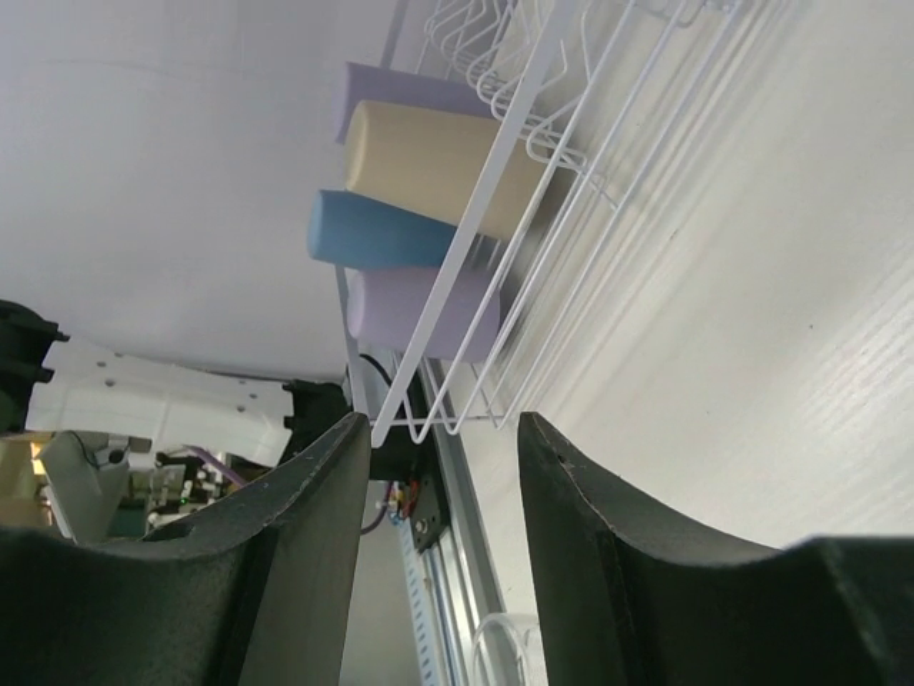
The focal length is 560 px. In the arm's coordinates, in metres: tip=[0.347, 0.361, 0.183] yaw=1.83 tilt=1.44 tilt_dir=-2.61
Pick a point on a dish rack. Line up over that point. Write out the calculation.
Dish rack: at (604, 85)
Spot straight below the gripper: (819, 473)
Gap right in the picture ~ -0.076 m
Gap up in the picture ~ 0.276 m
Picture right, in the arm's axes = (cos(yaw), sin(yaw)) = (cos(1.83), sin(1.83)) = (-0.256, 0.967)
Picture up, in the arm's axes = (-sin(yaw), cos(yaw)) = (-0.967, -0.256)
Move = gap right * picture right + gap up * picture up = -0.076 * (-0.256, 0.967) + 0.276 * (-0.967, -0.256) = (-0.247, -0.144) m
Goal = tip + move = (0.347, 0.361) + (-0.247, -0.144) = (0.100, 0.217) m
Distance to move = sqrt((-0.247)**2 + (-0.144)**2) = 0.286 m
Lined up before the move (within 0.02 m)? 0.286 >= 0.02, so no
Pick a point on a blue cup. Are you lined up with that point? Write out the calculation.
Blue cup: at (357, 232)
Spot straight below the gripper: (819, 473)
Gap right in the picture ~ -0.263 m
Gap up in the picture ~ 0.231 m
Picture right, in the arm's axes = (cos(yaw), sin(yaw)) = (cos(1.83), sin(1.83)) = (-0.256, 0.967)
Picture up, in the arm's axes = (-sin(yaw), cos(yaw)) = (-0.967, -0.256)
Move = gap right * picture right + gap up * picture up = -0.263 * (-0.256, 0.967) + 0.231 * (-0.967, -0.256) = (-0.156, -0.313) m
Goal = tip + move = (0.347, 0.361) + (-0.156, -0.313) = (0.191, 0.048) m
Distance to move = sqrt((-0.156)**2 + (-0.313)**2) = 0.350 m
Lined up (within 0.02 m)? 0.350 >= 0.02, so no
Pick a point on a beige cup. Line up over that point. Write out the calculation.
Beige cup: at (414, 157)
Spot straight below the gripper: (819, 473)
Gap right in the picture ~ -0.139 m
Gap up in the picture ~ 0.214 m
Picture right, in the arm's axes = (cos(yaw), sin(yaw)) = (cos(1.83), sin(1.83)) = (-0.256, 0.967)
Picture up, in the arm's axes = (-sin(yaw), cos(yaw)) = (-0.967, -0.256)
Move = gap right * picture right + gap up * picture up = -0.139 * (-0.256, 0.967) + 0.214 * (-0.967, -0.256) = (-0.171, -0.189) m
Goal = tip + move = (0.347, 0.361) + (-0.171, -0.189) = (0.176, 0.172) m
Distance to move = sqrt((-0.171)**2 + (-0.189)**2) = 0.255 m
Lined up before the move (within 0.02 m)? 0.255 >= 0.02, so no
